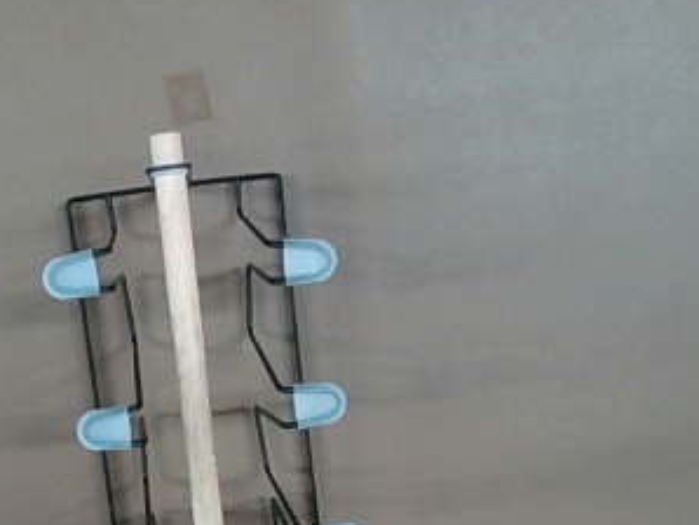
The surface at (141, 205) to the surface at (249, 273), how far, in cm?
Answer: around 7.8 cm
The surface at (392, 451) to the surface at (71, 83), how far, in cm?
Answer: around 30.1 cm
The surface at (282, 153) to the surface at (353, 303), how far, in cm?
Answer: around 10.1 cm
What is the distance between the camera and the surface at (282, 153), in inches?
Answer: around 22.2 in
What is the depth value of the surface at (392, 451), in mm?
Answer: around 582 mm
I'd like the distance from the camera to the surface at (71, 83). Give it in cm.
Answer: around 54.1 cm
